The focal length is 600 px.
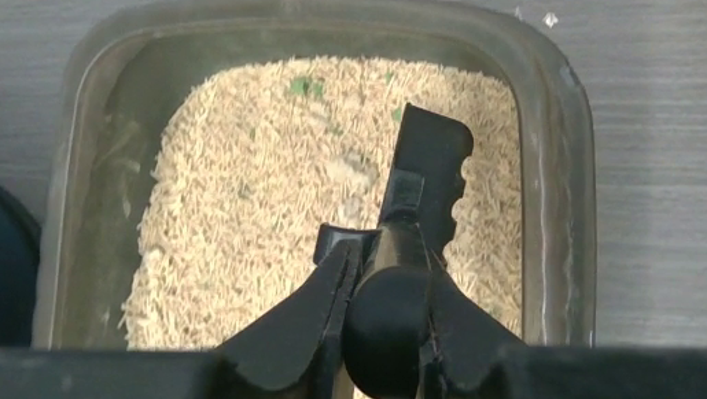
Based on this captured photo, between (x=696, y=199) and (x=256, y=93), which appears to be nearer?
(x=696, y=199)

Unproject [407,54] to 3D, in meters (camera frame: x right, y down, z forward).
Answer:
(0.030, -0.080, 0.322)

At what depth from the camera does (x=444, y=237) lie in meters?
0.209

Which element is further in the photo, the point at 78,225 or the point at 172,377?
the point at 78,225

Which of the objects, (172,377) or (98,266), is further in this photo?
(98,266)

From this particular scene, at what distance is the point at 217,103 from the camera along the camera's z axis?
1.169 ft

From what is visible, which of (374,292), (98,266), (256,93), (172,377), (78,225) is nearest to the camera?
(172,377)

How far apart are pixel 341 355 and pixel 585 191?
0.636ft

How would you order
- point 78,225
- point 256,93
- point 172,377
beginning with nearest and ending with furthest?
point 172,377
point 78,225
point 256,93

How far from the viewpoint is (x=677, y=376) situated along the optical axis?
0.107 ft

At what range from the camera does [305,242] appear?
330 millimetres

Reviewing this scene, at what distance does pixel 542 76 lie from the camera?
221mm

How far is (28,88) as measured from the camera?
41.2cm

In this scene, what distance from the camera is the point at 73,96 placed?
0.271 m

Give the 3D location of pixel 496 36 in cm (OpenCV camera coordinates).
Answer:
(5.4, -6.2, 22.0)

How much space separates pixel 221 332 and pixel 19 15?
27.0 centimetres

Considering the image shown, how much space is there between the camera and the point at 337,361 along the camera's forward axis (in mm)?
89

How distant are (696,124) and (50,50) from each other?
1.338 ft

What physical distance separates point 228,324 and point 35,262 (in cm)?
13.4

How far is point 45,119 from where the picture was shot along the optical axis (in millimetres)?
405

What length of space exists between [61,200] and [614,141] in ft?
0.908

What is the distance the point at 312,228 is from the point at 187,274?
79 millimetres

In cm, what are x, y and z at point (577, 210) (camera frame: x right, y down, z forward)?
(9.8, 0.5, 25.2)
